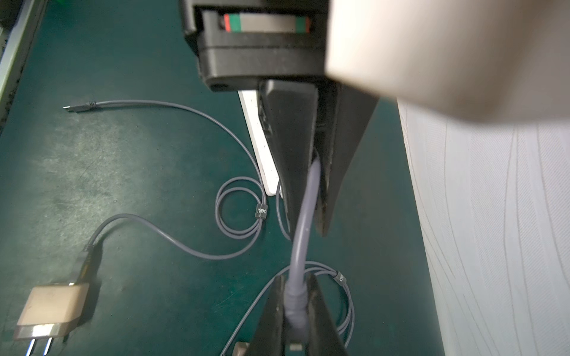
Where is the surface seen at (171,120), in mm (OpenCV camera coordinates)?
(-200, -82, 329)

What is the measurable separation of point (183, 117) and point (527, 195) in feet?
2.06

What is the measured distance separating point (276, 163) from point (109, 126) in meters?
0.33

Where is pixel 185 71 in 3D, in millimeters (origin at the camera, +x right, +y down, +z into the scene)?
(-192, -173, 360)

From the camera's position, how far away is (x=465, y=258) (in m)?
0.44

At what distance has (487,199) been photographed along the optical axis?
0.41 metres

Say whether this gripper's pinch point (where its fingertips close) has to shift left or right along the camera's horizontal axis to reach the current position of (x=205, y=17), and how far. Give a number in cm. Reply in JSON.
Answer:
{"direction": "left", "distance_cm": 3.2}

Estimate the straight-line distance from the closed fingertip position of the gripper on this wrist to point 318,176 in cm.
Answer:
5.1

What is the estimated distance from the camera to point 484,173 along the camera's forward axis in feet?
1.39

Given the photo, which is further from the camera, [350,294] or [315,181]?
[350,294]

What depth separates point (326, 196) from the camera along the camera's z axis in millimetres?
106

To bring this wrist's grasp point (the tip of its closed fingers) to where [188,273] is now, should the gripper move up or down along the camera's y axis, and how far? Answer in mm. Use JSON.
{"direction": "down", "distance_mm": 83}

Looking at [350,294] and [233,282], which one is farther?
[350,294]

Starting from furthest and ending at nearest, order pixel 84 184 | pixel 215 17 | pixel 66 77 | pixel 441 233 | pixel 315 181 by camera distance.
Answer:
pixel 441 233
pixel 66 77
pixel 84 184
pixel 315 181
pixel 215 17

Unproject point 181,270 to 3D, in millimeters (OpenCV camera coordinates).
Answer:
(-158, 128, 283)

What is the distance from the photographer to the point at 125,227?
0.886 ft

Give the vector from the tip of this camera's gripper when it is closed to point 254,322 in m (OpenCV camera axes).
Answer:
(-0.059, 0.161, 0.210)

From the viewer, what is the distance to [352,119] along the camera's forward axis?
9.3cm

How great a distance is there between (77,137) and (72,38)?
0.15m

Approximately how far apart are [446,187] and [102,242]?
66.3 cm

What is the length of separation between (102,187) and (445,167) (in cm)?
67.4

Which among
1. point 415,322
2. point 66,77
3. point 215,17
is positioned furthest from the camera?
point 415,322

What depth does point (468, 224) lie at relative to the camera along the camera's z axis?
439 millimetres

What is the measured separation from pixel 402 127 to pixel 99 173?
2.246 ft

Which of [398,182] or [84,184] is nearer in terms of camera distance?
[84,184]

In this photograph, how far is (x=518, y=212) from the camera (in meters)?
0.37

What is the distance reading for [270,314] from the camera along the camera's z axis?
2.72 inches
